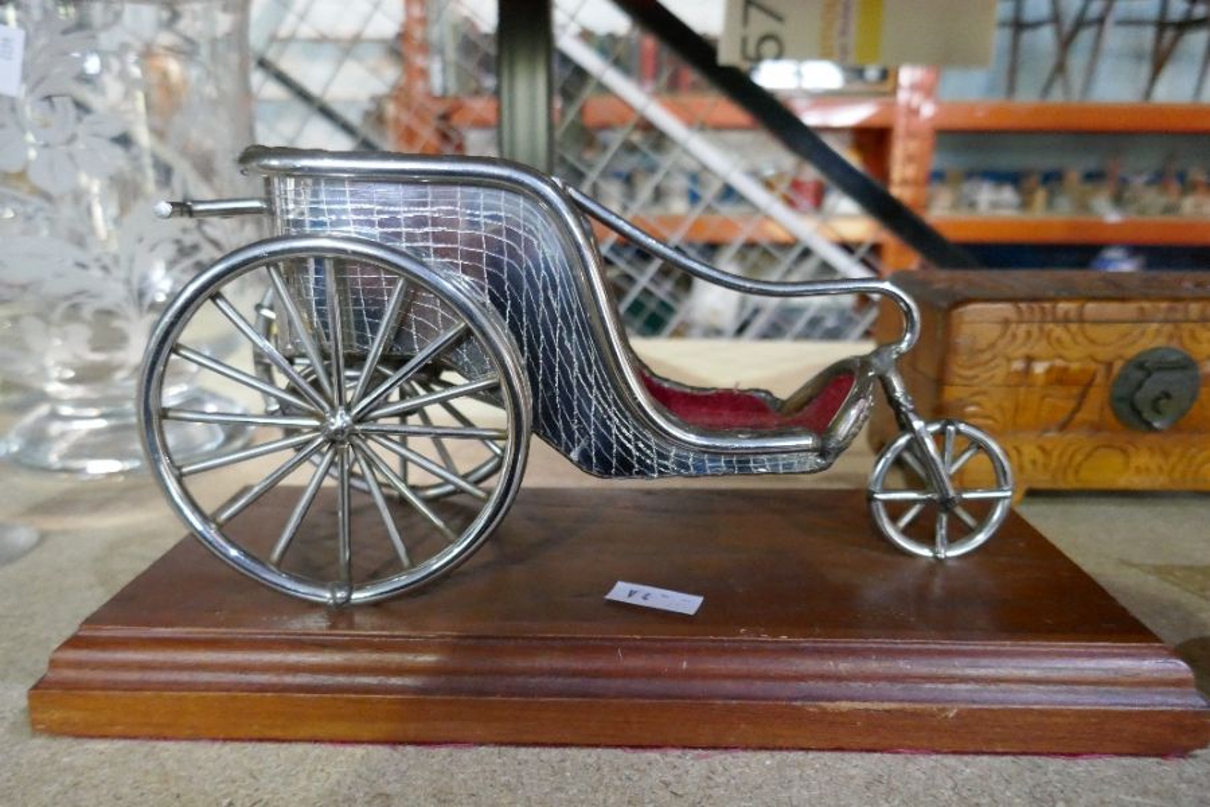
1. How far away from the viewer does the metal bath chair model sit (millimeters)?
372 millimeters.
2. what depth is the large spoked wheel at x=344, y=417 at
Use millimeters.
367 millimeters.
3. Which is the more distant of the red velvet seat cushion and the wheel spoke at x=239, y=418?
The red velvet seat cushion.
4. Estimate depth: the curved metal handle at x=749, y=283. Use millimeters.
401 millimeters.
